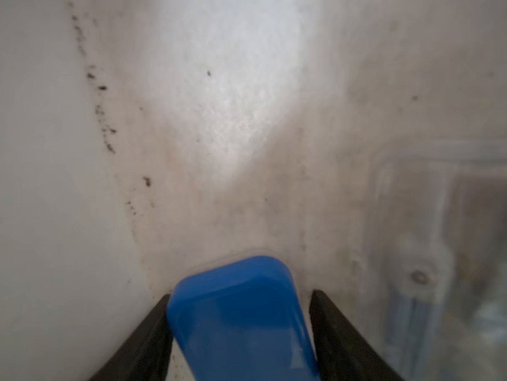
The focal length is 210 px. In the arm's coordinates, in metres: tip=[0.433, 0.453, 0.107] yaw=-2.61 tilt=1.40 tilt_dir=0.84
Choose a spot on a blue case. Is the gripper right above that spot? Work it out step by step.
Blue case: pixel (235, 318)
Going straight down, the gripper lands at: (307, 296)
Gap right in the picture: about 0.005 m (as if seen from straight overhead; perspective puts the point's pixel left of the landing spot)
Gap up in the picture: about 0.009 m (as if seen from straight overhead; perspective puts the point's pixel below the landing spot)
Picture right, in the arm's axes = (cos(yaw), sin(yaw)) = (cos(-2.61), sin(-2.61)) = (-0.862, -0.507)
Picture up, in the arm's axes = (-sin(yaw), cos(yaw)) = (0.507, -0.862)
Move = gap right * picture right + gap up * picture up = 0.005 * (-0.862, -0.507) + 0.009 * (0.507, -0.862) = (0.000, -0.010) m
Goal = tip + move = (0.433, 0.453) + (0.000, -0.010) = (0.433, 0.443) m
Distance to move = sqrt(0.000^2 + (-0.010)^2) = 0.010 m
Lined up (within 0.02 m)? 0.010 < 0.02, so yes
